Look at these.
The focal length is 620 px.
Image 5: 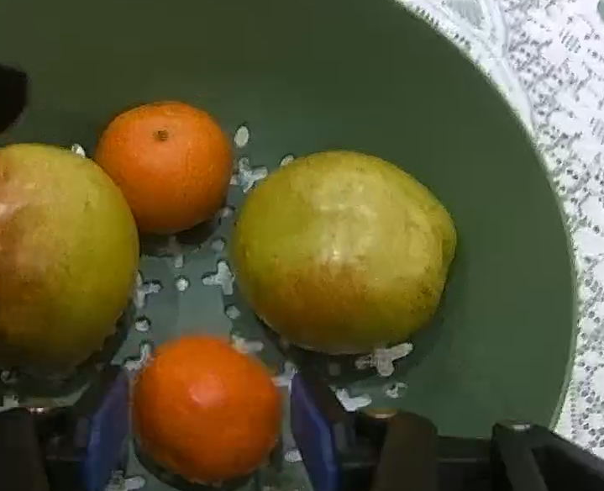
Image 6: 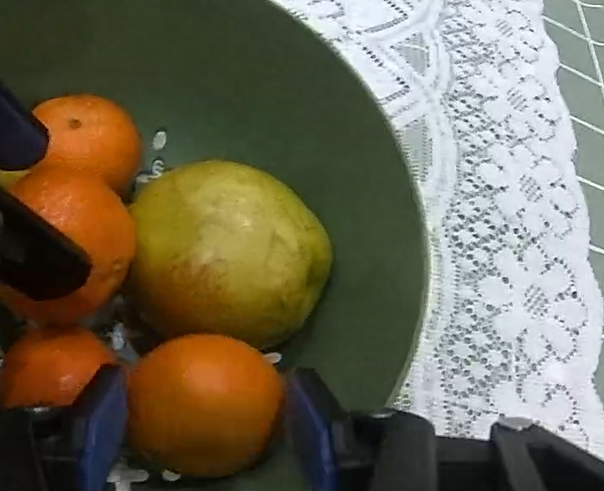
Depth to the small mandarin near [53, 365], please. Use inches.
Roughly 6.5 inches.
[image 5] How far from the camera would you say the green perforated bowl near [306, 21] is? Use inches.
Roughly 7.9 inches.
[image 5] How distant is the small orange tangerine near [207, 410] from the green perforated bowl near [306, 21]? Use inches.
Roughly 5.1 inches.
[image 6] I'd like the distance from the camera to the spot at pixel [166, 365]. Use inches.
Roughly 5.7 inches.
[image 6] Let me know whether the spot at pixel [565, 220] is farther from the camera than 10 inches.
Yes.
